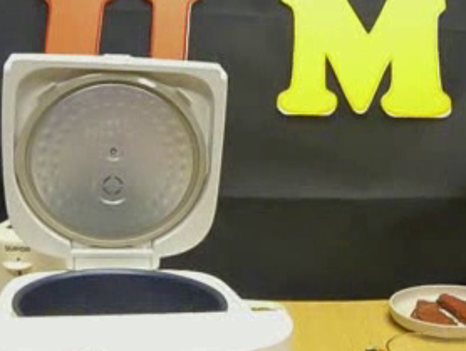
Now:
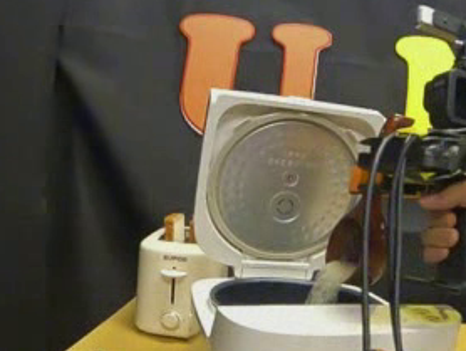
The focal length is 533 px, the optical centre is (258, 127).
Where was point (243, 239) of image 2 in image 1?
[69, 225]
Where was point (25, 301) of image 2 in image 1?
out of view
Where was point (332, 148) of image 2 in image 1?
[162, 112]
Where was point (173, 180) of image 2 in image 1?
hidden
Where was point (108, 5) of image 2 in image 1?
out of view
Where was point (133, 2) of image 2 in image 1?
out of view
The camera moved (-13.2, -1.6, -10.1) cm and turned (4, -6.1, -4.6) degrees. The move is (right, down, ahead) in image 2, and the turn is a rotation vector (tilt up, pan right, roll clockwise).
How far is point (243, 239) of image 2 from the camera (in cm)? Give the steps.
Match in image 1: (69, 225)
Lens distortion: too large to triangulate
Depth ≈ 63.1 cm
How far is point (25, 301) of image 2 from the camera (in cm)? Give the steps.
Match in image 1: out of view, so can't triangulate
Depth ≈ 95.8 cm
